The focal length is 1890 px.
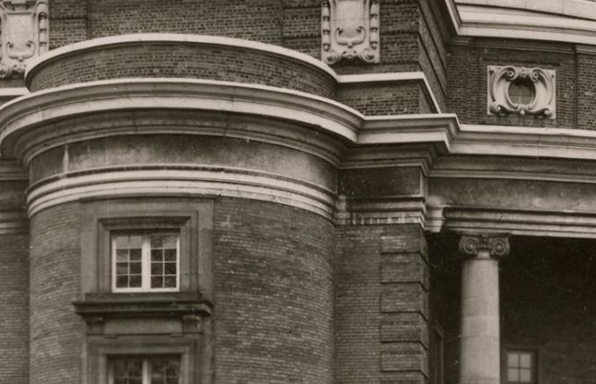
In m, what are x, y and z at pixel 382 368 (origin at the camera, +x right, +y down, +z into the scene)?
(1.64, 3.41, 36.34)

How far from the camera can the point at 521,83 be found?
4220 cm

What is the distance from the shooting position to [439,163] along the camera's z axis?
125 ft

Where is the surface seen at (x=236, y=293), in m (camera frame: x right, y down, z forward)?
(-1.12, 1.86, 34.42)

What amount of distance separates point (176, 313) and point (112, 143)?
3416mm

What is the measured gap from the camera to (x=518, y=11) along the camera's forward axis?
158 ft

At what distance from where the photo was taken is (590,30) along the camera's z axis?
42681 millimetres

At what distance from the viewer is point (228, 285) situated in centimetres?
3433

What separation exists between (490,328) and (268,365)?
18.8ft

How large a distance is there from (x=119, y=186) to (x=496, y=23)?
11680 millimetres

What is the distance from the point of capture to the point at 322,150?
118ft

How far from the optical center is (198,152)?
34.5m

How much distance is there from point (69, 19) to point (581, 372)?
1425cm

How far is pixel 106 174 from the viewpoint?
114 feet

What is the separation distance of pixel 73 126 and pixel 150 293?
3.47m

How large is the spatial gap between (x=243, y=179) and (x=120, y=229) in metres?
2.43

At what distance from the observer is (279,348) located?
114ft

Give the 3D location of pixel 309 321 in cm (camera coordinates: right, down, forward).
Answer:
(22, 242, 3533)
